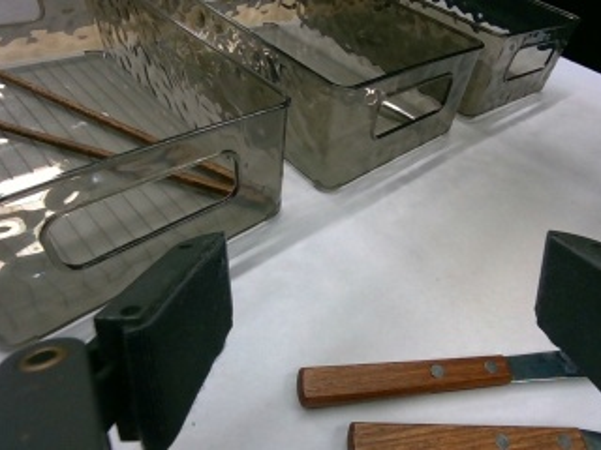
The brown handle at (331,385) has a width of 13 mm.
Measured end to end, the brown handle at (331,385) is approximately 96 mm.
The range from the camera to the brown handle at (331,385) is 171 mm.
